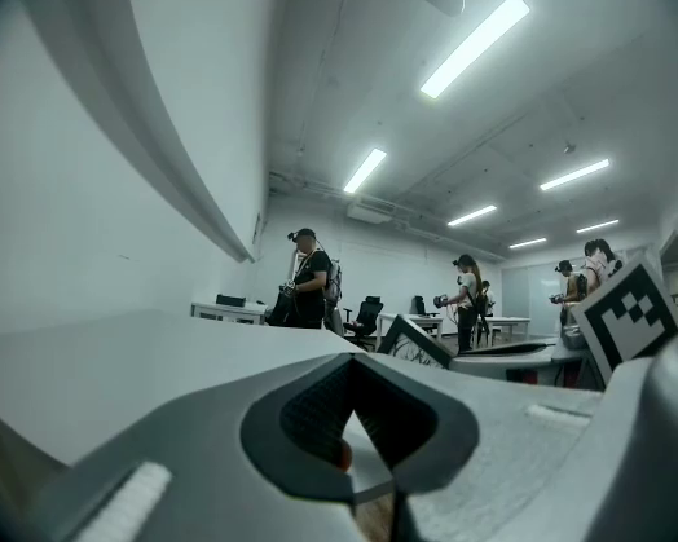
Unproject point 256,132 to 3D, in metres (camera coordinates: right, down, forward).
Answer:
(-0.879, -1.434, 1.684)

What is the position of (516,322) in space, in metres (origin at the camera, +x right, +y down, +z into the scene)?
(2.757, 0.864, 2.361)

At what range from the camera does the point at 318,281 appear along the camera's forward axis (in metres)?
1.683

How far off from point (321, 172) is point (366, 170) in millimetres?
1198

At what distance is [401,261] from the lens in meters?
4.653

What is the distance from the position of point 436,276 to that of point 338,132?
4.270m

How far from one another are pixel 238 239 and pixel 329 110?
1980 mm

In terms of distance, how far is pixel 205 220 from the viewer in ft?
4.419

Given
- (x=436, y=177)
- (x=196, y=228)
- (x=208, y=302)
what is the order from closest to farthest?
1. (x=196, y=228)
2. (x=208, y=302)
3. (x=436, y=177)

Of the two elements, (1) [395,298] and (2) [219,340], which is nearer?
(2) [219,340]

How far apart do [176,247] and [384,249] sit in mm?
4128

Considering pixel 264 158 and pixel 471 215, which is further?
pixel 471 215

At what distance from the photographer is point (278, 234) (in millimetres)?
3787

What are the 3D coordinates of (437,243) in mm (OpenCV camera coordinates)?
(2794, -745, 5090)

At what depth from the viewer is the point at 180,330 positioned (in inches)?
24.80

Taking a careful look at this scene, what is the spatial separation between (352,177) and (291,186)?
1438mm

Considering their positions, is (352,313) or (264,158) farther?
(352,313)

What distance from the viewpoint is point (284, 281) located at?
373.9 centimetres

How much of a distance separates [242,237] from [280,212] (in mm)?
1858

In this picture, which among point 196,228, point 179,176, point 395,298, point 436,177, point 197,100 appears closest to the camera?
point 197,100

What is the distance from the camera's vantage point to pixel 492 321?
2.425m

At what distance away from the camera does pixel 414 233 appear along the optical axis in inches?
184.46

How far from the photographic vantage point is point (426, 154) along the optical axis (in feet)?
8.671
